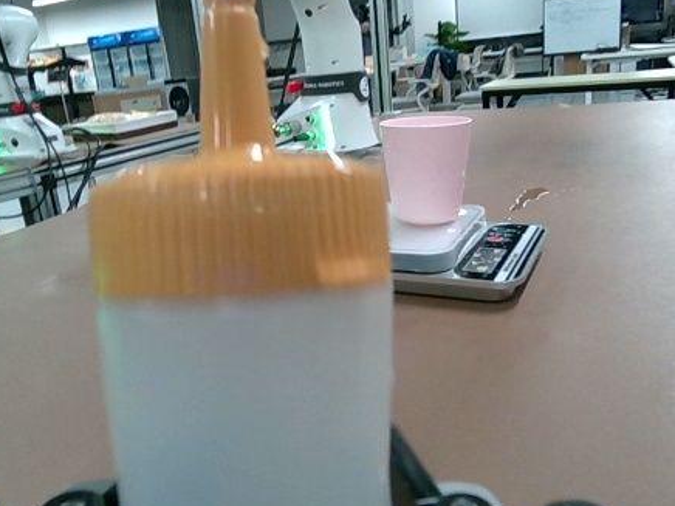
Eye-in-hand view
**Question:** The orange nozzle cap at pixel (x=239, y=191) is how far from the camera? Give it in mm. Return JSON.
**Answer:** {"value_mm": 92}

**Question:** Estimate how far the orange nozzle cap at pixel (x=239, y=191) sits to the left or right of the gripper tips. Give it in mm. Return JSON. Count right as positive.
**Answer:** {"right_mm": -4}

